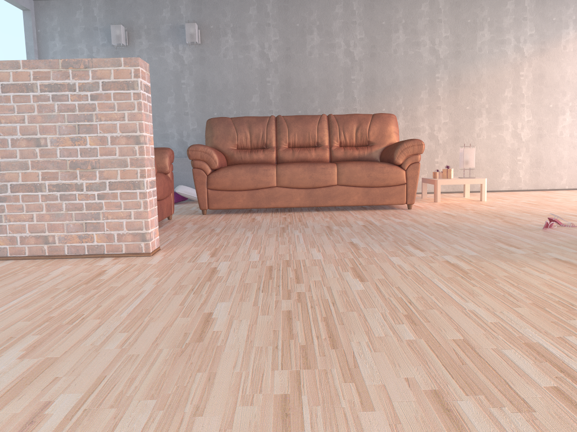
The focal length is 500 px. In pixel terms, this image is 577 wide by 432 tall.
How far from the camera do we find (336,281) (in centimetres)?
208

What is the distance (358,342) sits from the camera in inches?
55.3

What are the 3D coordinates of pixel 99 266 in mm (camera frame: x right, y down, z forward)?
(-947, 253, 2503)

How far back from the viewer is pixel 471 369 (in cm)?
121

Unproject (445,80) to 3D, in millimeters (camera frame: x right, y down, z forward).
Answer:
(1959, -1693, 6216)

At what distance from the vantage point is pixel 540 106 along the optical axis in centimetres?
627

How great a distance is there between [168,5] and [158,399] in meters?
5.90

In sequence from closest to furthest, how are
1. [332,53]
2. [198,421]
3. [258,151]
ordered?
[198,421] → [258,151] → [332,53]

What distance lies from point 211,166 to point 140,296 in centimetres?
274

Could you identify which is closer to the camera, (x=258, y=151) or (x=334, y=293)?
(x=334, y=293)

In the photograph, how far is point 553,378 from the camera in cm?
115

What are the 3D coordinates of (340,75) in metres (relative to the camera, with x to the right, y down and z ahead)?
(0.65, -1.75, 6.19)

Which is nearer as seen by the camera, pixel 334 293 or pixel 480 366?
pixel 480 366

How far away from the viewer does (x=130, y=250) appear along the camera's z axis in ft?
8.94

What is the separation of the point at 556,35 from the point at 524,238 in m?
4.41

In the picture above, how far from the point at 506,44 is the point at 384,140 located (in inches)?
92.0

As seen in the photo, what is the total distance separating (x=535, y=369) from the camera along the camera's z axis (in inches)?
47.4

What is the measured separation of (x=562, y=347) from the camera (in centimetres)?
133

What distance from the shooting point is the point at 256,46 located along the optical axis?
6.14 m

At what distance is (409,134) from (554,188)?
2.00 metres

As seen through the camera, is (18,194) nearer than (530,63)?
Yes

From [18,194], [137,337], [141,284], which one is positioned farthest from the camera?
[18,194]

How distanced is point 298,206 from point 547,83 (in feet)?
12.7
